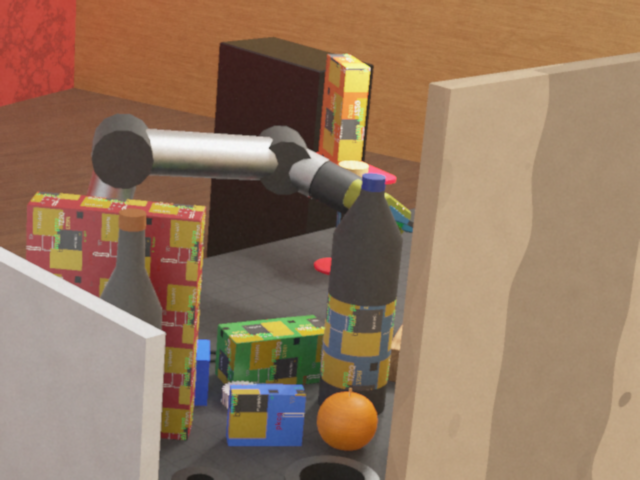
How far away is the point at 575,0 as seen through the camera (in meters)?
5.078

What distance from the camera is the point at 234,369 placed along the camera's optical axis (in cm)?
180.0

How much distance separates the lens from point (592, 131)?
110.7cm

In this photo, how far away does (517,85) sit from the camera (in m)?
1.016

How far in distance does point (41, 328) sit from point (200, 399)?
21.44 inches

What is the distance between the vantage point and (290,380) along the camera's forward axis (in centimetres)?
184.4

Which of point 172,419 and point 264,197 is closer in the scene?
point 172,419

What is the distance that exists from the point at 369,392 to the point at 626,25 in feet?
11.644

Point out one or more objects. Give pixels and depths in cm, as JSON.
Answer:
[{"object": "bottle", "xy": [362, 298], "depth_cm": 171.7}]

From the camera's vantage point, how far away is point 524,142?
104.4 centimetres

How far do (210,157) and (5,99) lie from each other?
161.18 inches

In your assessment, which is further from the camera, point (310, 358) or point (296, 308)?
point (296, 308)

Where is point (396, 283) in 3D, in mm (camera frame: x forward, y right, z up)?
(1739, 96, -55)

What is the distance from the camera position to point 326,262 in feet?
7.536

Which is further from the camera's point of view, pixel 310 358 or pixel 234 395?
pixel 310 358

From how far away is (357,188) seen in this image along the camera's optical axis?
194.8cm

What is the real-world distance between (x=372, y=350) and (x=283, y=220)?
2268mm

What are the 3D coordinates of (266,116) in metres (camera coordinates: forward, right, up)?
(3.971, -0.153, 0.354)
